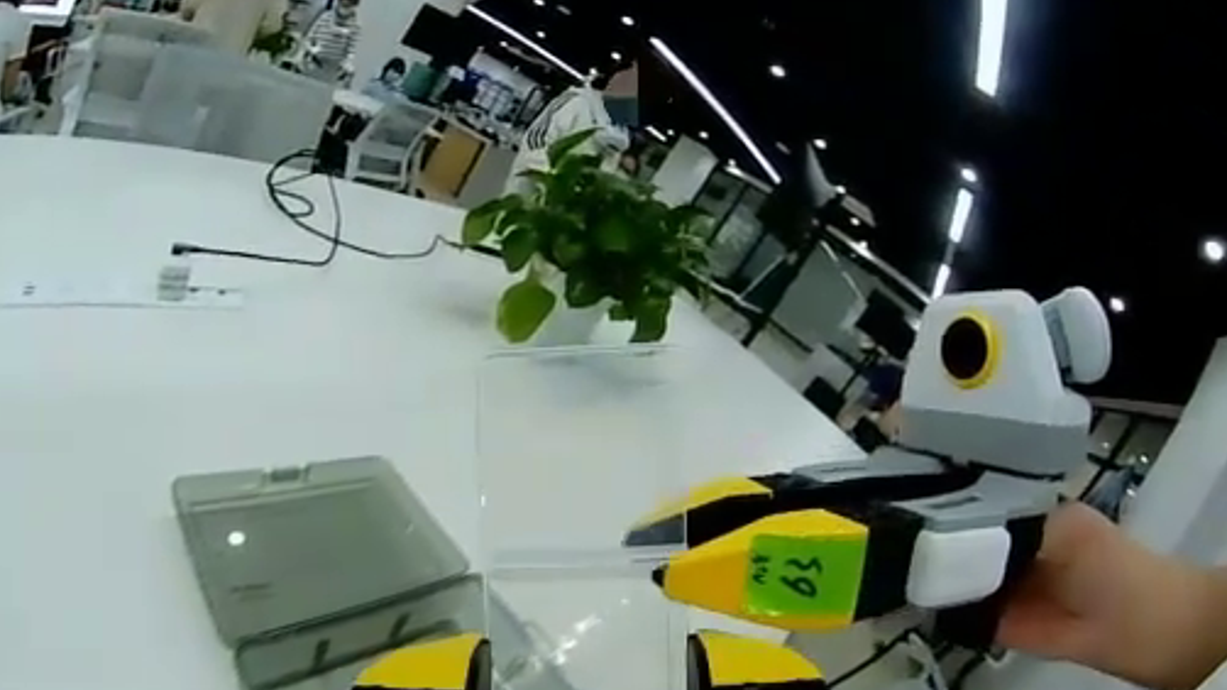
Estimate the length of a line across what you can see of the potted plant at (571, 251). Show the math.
Physical span ≈ 28.4 cm
Opposite edges: (498, 199), (665, 319)
Span in the image = √((665 - 498)² + (319 - 199)²) = 206 px
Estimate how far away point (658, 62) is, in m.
4.632
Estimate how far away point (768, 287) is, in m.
2.026
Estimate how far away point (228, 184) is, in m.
0.663
